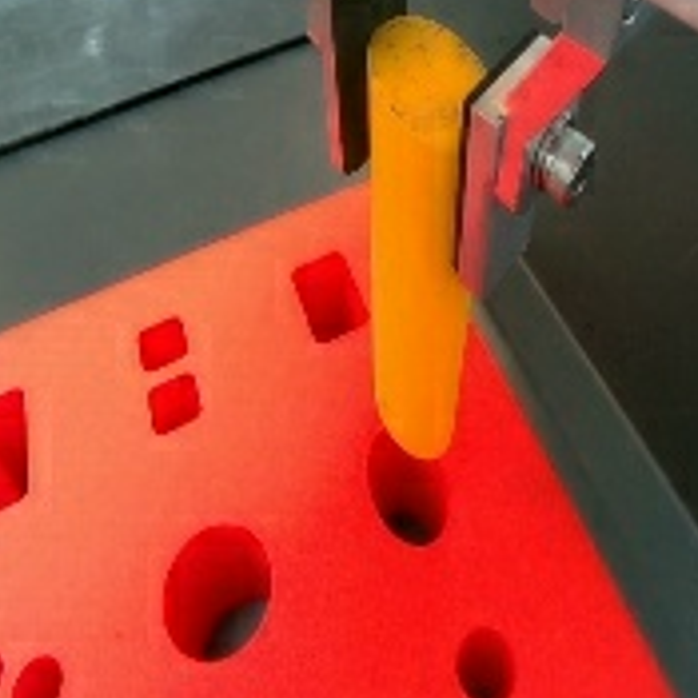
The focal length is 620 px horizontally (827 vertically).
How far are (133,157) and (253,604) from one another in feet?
0.818

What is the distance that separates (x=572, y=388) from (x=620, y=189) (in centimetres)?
7.3

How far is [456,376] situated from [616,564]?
0.386 feet

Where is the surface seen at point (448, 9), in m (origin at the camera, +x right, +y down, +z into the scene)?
(0.062, -0.158, 0.378)

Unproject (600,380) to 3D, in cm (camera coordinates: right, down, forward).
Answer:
(12.0, 1.2, 29.1)

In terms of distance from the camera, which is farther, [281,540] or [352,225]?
[352,225]

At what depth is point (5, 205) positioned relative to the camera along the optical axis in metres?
0.392

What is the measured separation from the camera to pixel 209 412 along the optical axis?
24.2 centimetres

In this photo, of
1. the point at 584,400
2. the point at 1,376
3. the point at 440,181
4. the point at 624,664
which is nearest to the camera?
the point at 440,181

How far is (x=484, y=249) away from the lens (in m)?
0.131

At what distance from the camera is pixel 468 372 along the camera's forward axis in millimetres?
240

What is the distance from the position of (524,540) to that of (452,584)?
0.027 metres

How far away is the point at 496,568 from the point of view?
20.3 cm

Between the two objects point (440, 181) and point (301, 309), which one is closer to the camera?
point (440, 181)

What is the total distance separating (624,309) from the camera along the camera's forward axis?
0.901 feet

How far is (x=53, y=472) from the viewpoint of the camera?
0.235 metres

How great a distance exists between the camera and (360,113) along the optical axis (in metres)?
0.148

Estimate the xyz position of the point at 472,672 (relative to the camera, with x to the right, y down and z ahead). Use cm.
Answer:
(4.1, 7.9, 20.3)

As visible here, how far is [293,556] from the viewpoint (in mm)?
212

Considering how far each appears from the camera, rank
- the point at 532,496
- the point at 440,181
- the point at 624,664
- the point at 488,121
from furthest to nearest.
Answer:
the point at 532,496, the point at 624,664, the point at 440,181, the point at 488,121

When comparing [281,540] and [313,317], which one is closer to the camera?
[281,540]

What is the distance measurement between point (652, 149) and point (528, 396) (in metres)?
0.099

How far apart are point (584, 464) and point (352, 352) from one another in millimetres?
112
